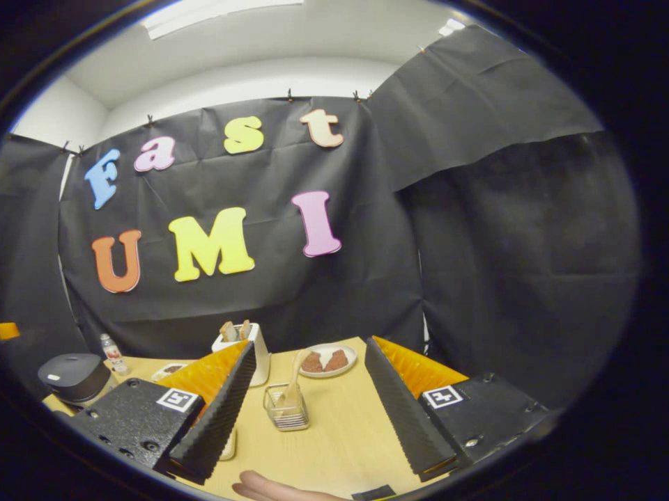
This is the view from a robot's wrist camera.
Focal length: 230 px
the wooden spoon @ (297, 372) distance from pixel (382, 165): 993 mm
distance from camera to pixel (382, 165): 974 mm
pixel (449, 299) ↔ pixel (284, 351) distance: 744 mm
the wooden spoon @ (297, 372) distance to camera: 381 mm
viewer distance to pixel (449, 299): 838 mm
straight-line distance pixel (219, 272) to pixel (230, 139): 693 mm
